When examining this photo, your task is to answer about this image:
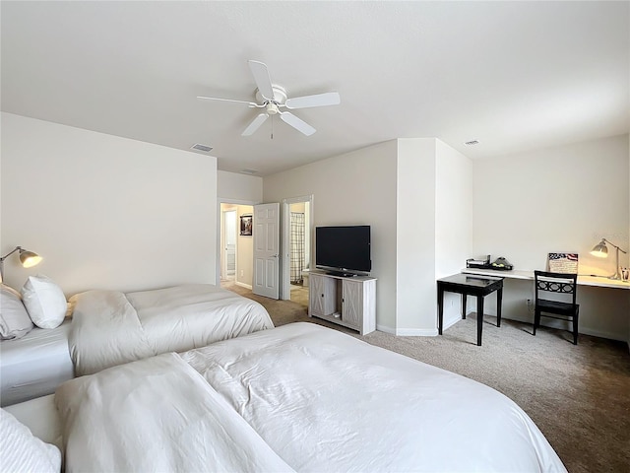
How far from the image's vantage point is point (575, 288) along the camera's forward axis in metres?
3.33

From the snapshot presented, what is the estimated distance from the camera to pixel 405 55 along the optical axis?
6.49ft

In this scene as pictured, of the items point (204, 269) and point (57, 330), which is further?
point (204, 269)

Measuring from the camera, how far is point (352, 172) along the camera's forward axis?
4.27 metres

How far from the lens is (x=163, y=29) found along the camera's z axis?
5.74 ft

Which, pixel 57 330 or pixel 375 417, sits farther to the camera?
pixel 57 330

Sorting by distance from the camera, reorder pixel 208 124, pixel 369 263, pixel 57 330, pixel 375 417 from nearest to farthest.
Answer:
pixel 375 417 → pixel 57 330 → pixel 208 124 → pixel 369 263

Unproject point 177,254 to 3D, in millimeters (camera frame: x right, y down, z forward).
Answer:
(-2091, 277, 4195)

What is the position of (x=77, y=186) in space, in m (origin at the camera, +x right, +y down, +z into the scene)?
(-2.91, -0.61, 3.37)

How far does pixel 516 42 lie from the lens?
186 centimetres

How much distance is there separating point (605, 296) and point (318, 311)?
387 cm

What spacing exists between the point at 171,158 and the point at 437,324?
14.8 ft

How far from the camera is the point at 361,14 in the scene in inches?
64.0

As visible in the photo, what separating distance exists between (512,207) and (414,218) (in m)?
1.87

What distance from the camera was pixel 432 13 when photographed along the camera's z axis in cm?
162

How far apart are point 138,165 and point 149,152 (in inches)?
9.5

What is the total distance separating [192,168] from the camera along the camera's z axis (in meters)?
4.35

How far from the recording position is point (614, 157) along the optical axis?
3.54m

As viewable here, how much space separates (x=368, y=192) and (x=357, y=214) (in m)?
0.37

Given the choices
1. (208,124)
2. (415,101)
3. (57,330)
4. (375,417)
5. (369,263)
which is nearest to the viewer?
(375,417)

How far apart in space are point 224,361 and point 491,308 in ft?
15.1

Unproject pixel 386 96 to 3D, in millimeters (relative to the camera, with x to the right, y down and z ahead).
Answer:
(660, -1298, 2549)

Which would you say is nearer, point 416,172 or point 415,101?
point 415,101
